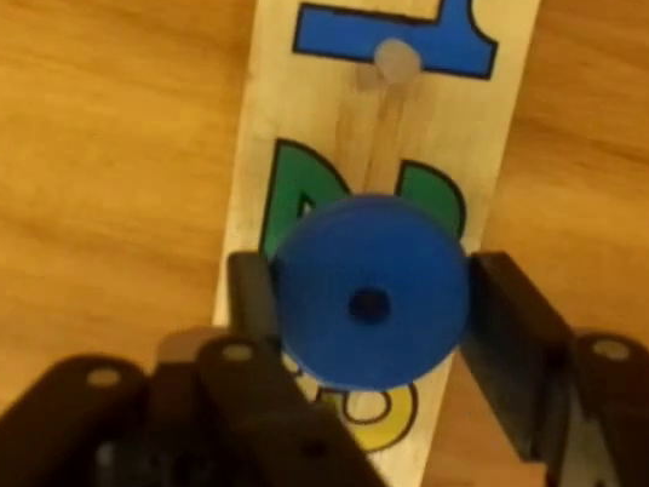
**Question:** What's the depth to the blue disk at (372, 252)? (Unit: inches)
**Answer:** Around 6.5 in.

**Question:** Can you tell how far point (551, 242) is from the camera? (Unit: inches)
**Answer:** It's about 8.1 in away.

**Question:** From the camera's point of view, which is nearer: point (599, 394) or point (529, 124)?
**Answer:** Should be point (599, 394).

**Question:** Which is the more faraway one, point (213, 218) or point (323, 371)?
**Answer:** Point (213, 218) is deeper.

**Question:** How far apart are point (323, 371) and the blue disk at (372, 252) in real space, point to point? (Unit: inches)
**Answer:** Around 0.9 in, point to point.

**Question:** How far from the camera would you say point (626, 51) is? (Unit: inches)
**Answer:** About 7.5 in.

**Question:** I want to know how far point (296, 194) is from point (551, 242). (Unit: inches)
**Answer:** ~2.3 in

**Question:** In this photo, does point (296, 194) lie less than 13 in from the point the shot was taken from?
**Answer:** Yes

